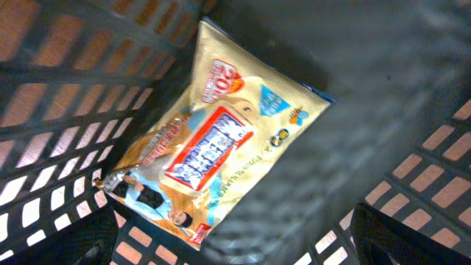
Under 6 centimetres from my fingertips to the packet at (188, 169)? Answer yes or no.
no
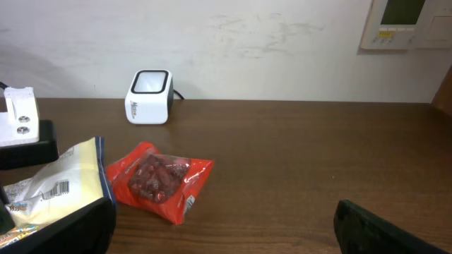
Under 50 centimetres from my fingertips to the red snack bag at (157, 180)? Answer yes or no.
yes
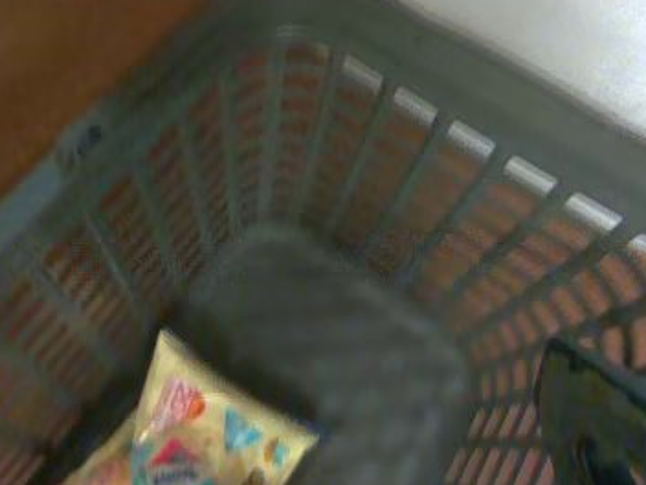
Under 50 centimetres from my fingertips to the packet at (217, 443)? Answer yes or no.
yes
